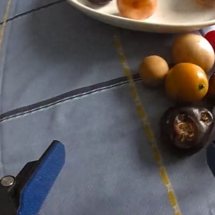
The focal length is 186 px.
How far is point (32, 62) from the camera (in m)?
0.188
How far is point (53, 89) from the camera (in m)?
0.174
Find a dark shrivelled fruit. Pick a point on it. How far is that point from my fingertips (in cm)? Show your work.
Where the fingertips would meet: pixel (135, 141), depth ≈ 13.1 cm
Dark shrivelled fruit: pixel (187, 129), depth ≈ 13.9 cm
Forward = object depth − fingertip depth = 13.9 − 13.1 = 0.8 cm
Right of the fingertips ≈ 4.0 cm
Down from the fingertips ≈ -0.6 cm
Total distance = √(forward² + right² + down²) = √(0.8² + 4.0² + (-0.6)²) = 4.1 cm
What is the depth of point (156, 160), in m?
0.147
